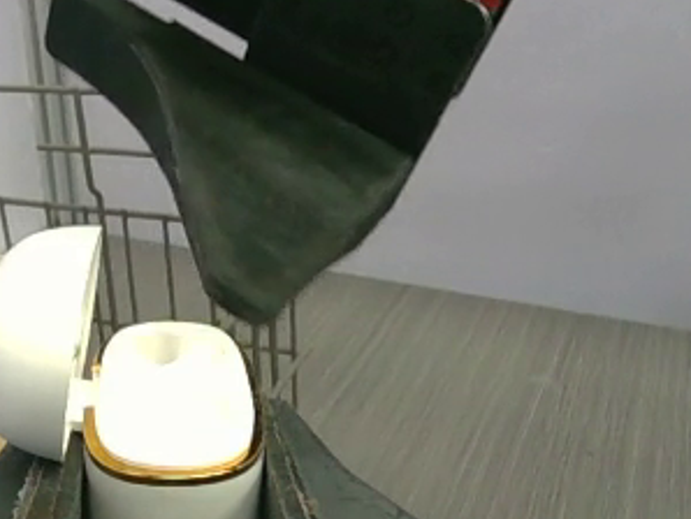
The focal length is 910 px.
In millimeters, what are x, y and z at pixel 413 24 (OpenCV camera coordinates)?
(14, -50, 201)

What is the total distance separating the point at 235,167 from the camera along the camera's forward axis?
180mm

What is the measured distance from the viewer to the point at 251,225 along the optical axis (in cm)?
16.8

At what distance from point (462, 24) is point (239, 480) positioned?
0.405ft

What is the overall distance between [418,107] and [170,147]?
59 millimetres

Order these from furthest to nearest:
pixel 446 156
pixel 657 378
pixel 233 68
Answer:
pixel 446 156, pixel 657 378, pixel 233 68

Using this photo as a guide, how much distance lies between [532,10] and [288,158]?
635 millimetres

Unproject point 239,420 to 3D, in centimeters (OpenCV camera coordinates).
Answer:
(-1.3, 2.0, 11.0)

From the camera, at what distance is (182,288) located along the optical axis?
0.834 m

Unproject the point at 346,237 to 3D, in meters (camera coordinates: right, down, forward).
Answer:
(0.000, -0.004, 0.181)

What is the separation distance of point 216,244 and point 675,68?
2.230ft

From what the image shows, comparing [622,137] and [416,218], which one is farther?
[416,218]

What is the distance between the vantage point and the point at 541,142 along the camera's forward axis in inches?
32.07

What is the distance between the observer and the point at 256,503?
0.111 m

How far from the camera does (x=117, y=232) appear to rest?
38.13 inches

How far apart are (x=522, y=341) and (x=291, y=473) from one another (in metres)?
0.673

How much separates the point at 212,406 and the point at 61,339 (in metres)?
0.021

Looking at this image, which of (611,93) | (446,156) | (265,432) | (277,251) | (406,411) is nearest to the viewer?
(265,432)

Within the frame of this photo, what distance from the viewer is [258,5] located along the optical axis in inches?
8.99

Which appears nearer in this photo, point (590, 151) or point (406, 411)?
point (406, 411)

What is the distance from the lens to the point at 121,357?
116mm

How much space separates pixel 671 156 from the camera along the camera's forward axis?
31.04 inches

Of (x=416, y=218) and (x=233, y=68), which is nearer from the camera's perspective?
(x=233, y=68)
